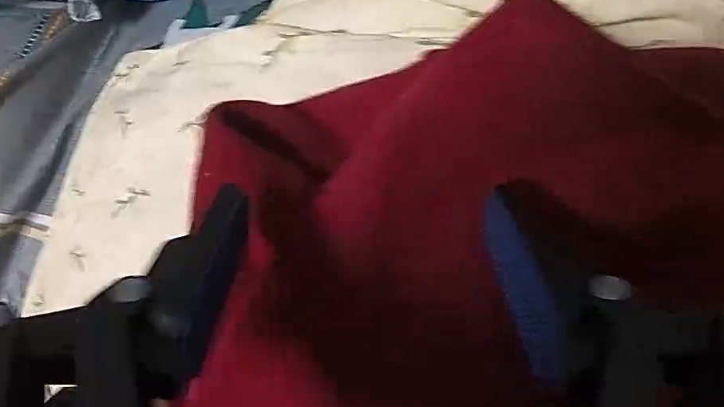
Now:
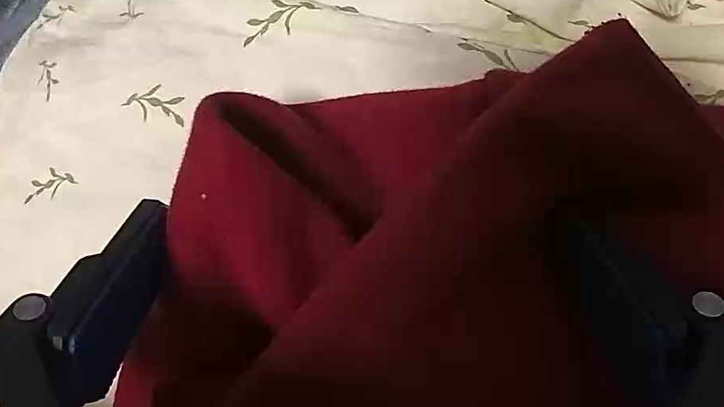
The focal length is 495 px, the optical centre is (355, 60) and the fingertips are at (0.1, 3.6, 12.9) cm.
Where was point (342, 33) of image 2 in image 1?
[333, 50]
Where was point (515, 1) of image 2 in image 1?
[470, 0]
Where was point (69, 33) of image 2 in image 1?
[137, 86]
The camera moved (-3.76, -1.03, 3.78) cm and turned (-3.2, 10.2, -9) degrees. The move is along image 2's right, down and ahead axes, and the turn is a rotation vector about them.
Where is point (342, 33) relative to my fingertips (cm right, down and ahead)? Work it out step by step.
Match in image 1: (333, 50)
Lens distortion: small
With the camera's turn undone = (333, 50) rotated by (3.2, -10.2, 9) degrees = (247, 11)
Parallax in x = 247 − 342 = -95 px
Pixels from centre = 247 − 355 = -108 px
Depth = (focal length × move right − pixels from centre × move ahead) / parallax = (495 × (-3.76) − (-108) × 3.78) / (-95) = (-1861.2 − (-408.24)) / (-95) = -1452.96 / (-95) = 15.3 cm
Right of the camera = (x − centre x) × depth / focal length = (342 − 355) × 15.3 / 495 = -0.4 cm
Down from the camera = (y − centre y) × depth / focal length = (33 − 60) × 15.3 / 495 = -0.8 cm
From the fingertips = (right, down, depth) − fingertips = (-0.4, -0.8, 15.3) − (0.1, 3.6, 12.9) = (-0.5, -4.4, 2.4) cm
If I closed now, would that point be between the fingertips? no
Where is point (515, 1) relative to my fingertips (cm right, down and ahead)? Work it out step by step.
Match in image 1: (470, 0)
Lens distortion: small
With the camera's turn undone = (470, 0) rotated by (3.2, -10.2, 9) degrees = (391, -15)
Parallax in x = 391 − 515 = -124 px
Pixels from centre = 391 − 355 = 36 px
Depth = (focal length × move right − pixels from centre × move ahead) / parallax = (495 × (-3.76) − 36 × 3.78) / (-124) = (-1861.2 − 136.08) / (-124) = -1997.28 / (-124) = 16.1 cm
Right of the camera ≈ 5.4 cm
Down from the camera ≈ -2.0 cm
From the fingertips = (right, down, depth) − fingertips = (5.4, -2.0, 16.1) − (0.1, 3.6, 12.9) = (5.3, -5.6, 3.2) cm
If I closed now, would that point be between the fingertips? no
